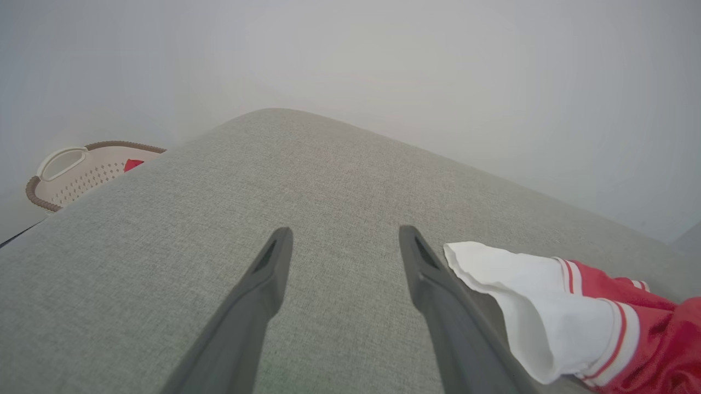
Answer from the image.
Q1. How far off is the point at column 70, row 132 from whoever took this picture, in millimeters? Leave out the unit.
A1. 513

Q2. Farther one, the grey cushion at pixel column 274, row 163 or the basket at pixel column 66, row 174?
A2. basket

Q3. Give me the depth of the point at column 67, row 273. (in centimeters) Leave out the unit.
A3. 17.6

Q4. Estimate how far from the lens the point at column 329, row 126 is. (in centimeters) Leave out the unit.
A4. 41.1

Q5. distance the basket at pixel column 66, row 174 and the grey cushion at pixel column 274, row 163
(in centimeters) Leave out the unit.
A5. 52.5

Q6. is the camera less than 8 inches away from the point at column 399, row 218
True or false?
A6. false

